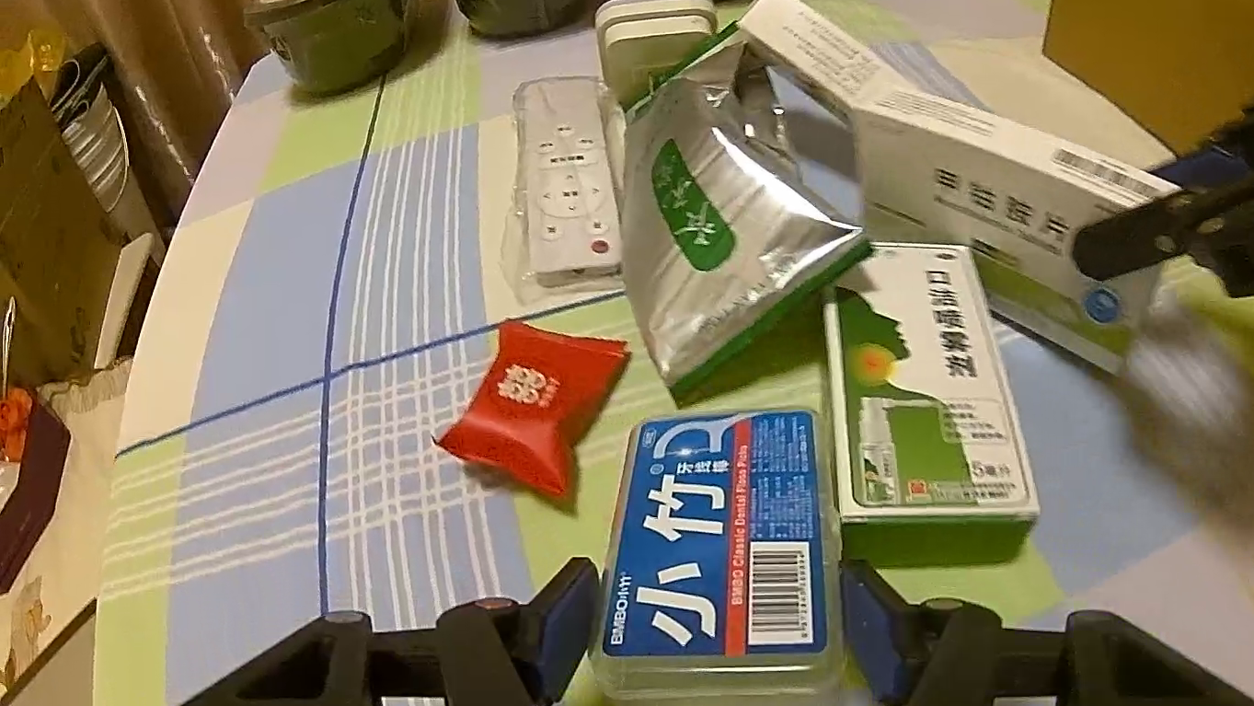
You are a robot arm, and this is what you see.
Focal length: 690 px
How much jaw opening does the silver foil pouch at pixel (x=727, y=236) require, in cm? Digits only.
7.3
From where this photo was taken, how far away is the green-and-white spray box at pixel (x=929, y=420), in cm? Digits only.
18.9
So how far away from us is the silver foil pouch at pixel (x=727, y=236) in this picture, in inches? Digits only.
8.9
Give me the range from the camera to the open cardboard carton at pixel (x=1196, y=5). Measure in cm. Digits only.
26.4
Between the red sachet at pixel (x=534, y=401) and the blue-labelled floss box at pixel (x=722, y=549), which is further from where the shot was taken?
red sachet
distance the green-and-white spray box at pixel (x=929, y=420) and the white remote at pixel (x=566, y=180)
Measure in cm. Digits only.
19.2
